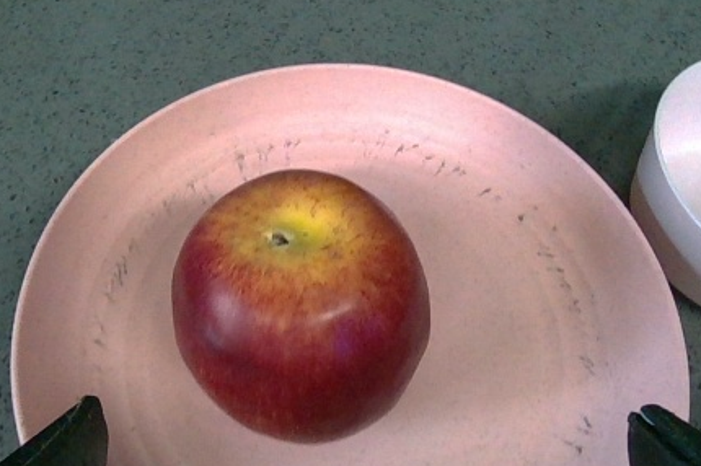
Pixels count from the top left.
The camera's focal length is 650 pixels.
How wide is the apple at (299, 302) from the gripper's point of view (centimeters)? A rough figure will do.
7 centimeters
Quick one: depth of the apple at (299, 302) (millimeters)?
166 millimeters
